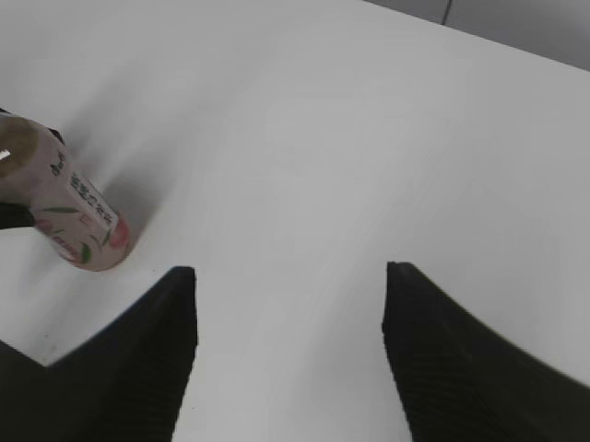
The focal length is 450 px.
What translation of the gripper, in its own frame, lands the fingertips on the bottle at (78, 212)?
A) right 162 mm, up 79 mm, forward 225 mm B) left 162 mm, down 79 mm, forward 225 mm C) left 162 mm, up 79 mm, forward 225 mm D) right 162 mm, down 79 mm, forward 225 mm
B)
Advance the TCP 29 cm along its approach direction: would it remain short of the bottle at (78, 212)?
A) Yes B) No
B)
